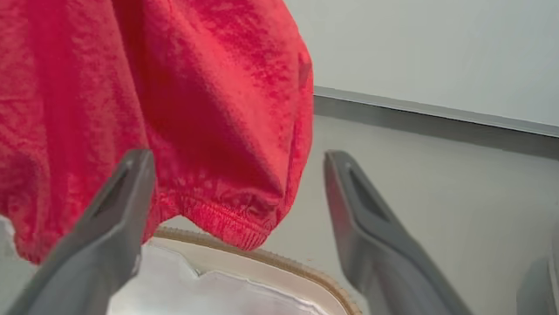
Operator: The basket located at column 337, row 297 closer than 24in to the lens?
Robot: yes
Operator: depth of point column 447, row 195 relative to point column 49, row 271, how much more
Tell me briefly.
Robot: Relative to point column 49, row 271, point column 447, row 195 is further back by 24.3in.
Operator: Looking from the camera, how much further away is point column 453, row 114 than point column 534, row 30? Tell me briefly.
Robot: From the viewpoint, point column 453, row 114 is farther than point column 534, row 30 by approximately 4.7in.
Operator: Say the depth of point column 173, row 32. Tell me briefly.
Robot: In camera coordinates, point column 173, row 32 has a depth of 6.8in.
